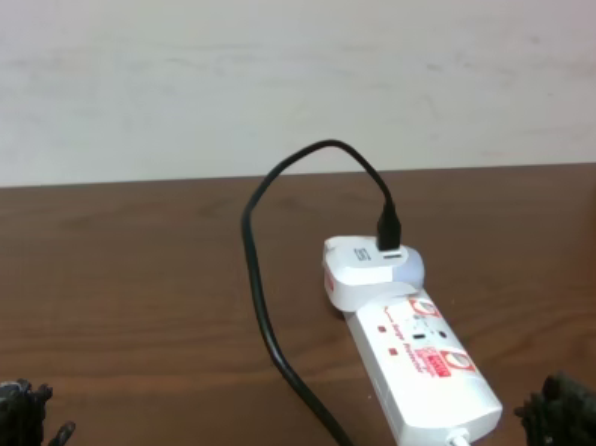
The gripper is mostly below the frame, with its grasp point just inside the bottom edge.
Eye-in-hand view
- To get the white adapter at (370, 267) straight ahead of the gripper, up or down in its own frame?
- down
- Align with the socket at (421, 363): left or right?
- right
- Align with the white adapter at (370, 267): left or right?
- right
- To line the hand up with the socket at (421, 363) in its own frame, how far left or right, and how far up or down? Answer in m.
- 0.086 metres right, 0.116 metres down
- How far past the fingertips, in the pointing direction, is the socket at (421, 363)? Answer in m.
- about 0.171 metres
